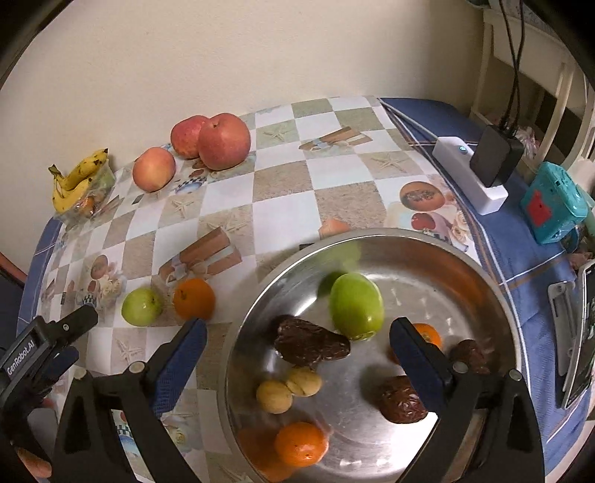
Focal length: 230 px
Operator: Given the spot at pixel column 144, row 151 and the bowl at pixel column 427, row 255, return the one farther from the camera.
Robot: the spot at pixel column 144, row 151
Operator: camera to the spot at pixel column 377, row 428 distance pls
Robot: about 5.1 inches
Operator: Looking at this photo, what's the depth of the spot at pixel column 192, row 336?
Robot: about 3.5 inches
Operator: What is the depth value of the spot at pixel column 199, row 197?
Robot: about 10.5 inches
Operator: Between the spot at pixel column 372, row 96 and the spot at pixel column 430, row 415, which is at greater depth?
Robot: the spot at pixel column 372, row 96
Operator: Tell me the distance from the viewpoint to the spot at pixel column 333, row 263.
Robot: about 7.0 inches
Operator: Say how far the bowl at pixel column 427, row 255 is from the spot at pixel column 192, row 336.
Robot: about 6.9 inches
